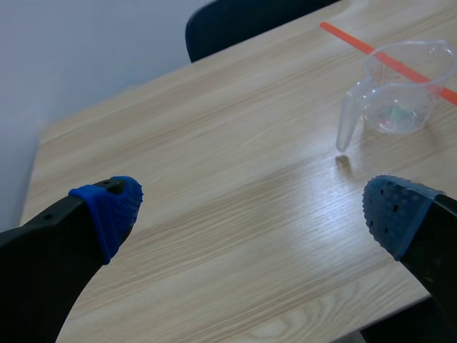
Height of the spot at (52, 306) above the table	24.1 cm
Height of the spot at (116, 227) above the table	23.1 cm
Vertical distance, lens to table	30.6 cm
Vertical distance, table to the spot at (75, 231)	24.7 cm
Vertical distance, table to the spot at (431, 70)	6.2 cm
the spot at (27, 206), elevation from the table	0.0 cm
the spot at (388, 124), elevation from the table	2.2 cm
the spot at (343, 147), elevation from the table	1.6 cm
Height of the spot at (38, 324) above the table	24.4 cm
